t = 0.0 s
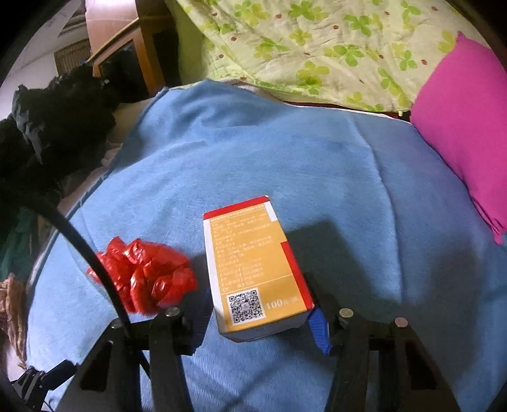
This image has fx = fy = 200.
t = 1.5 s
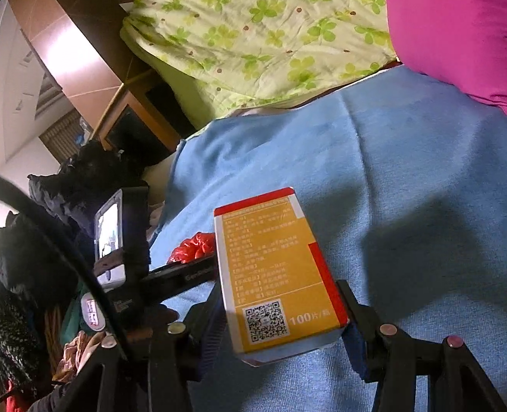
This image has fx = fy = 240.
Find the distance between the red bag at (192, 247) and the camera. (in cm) 27.9 cm
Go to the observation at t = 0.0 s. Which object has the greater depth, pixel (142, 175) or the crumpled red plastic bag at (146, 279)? Pixel (142, 175)
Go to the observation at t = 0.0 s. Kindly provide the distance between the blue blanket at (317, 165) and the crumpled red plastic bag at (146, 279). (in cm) 21.6 cm
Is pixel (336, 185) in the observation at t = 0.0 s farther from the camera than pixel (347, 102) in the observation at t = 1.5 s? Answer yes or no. No
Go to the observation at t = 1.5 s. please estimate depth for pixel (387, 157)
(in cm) 22.7 cm
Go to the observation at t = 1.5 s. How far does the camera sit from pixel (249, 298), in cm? 9.3 cm
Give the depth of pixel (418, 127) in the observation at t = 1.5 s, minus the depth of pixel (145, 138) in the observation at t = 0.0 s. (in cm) -13.3 cm
